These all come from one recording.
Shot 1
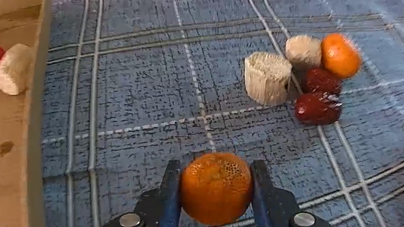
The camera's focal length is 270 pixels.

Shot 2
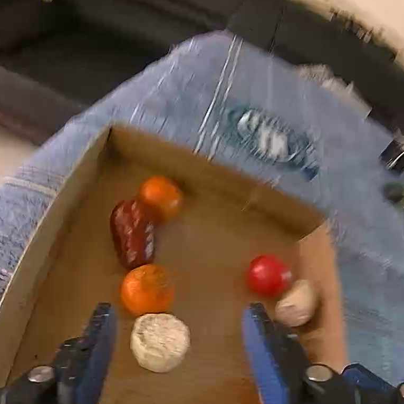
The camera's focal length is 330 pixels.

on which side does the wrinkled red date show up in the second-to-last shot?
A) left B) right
B

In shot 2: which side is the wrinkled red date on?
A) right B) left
B

